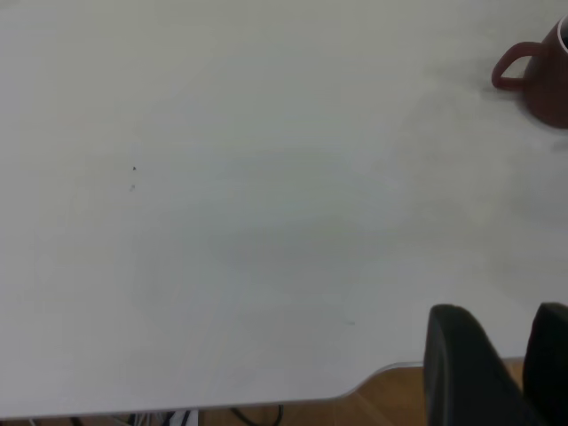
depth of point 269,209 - 536 mm
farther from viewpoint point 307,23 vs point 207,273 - Point 307,23
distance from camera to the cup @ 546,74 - 526 mm
